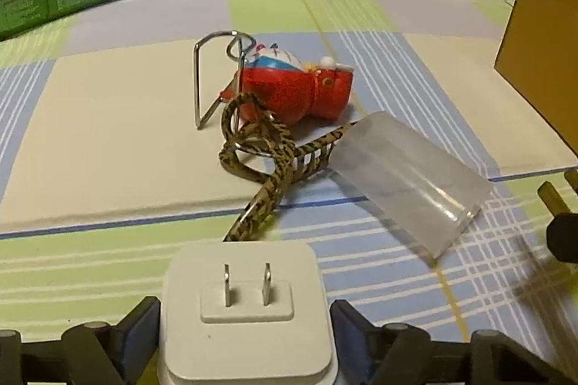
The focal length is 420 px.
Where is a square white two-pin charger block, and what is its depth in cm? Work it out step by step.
Pixel: (247, 333)
Edge pixels: (161, 329), (330, 324)
Span in pixels = √((330 − 161)² + (329 − 324)²) = 169 px
Real span ≈ 5.4 cm
Distance from the camera = focal length × real span ÷ span in pixels = 420 × 5.4 ÷ 169 = 13.4 cm
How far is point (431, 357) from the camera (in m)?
0.085
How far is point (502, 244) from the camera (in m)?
0.192
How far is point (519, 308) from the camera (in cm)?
16.7
